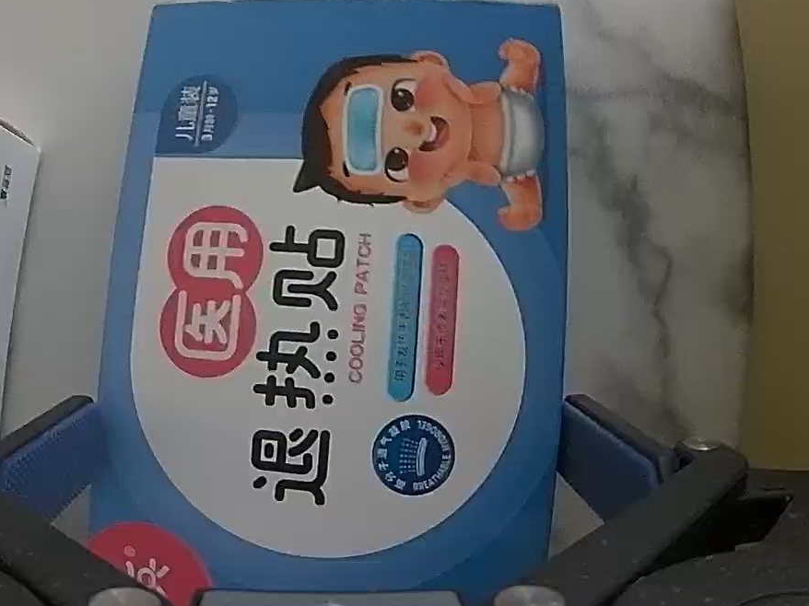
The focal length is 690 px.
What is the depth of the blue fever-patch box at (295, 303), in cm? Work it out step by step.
Real span ≈ 10.3 cm
Edges: (108, 297), (566, 313)
Span in pixels = √((566 − 108)² + (313 − 297)²) = 458 px
Depth = focal length × real span / span in pixels = 690 × 10.3 / 458 = 15.5 cm
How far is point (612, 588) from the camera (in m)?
0.060
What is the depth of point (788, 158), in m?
0.136
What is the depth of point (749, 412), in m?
0.146
